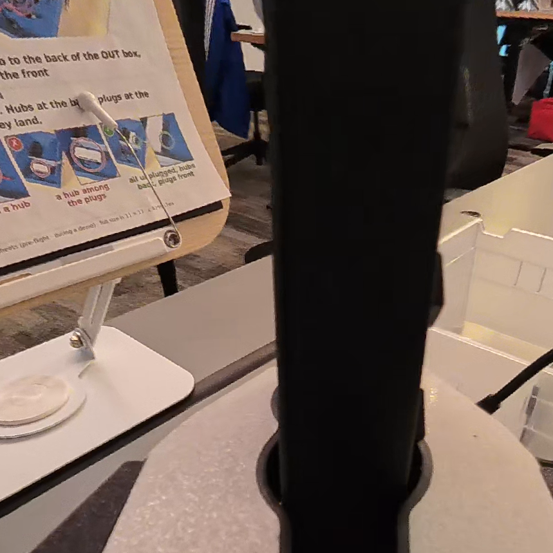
In this image, the depth of the long black hub located at (352,123) is roughly 6.3 centimetres.
In this photo, of the white stand located at (11,418) and point (533,320), the one closer to the camera is the white stand located at (11,418).
Along the camera's viewing axis, point (230,543) is 7.2 centimetres out.
How much farther point (489,9) is than point (63,134) from the camera: 119.2 centimetres.
From the lens, point (205,378) is about 46.4 centimetres away.
As far as I can tell, point (35,233) is 33.4 centimetres from the camera.
The distance between the lens and point (62,316) is 210.1 centimetres.
